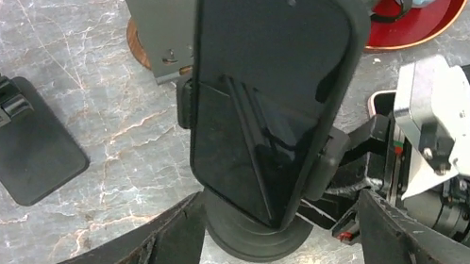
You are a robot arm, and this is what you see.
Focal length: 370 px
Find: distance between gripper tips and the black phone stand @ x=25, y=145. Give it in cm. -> It's 31.2 cm.
